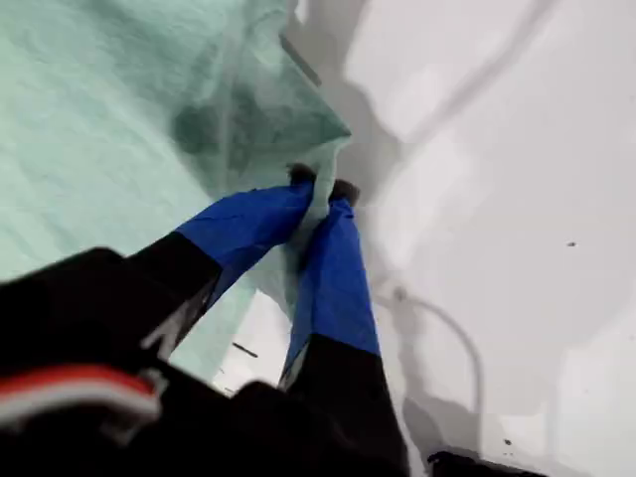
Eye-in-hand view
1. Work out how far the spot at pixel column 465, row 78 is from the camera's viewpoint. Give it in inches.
7.1 inches
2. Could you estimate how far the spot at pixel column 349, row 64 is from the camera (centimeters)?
19.2 centimeters
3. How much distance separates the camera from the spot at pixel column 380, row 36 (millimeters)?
185 millimeters
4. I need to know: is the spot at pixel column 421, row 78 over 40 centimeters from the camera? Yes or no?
No
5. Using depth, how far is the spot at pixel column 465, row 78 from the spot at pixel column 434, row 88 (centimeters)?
1.1 centimeters
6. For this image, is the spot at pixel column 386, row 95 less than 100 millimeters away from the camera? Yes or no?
No
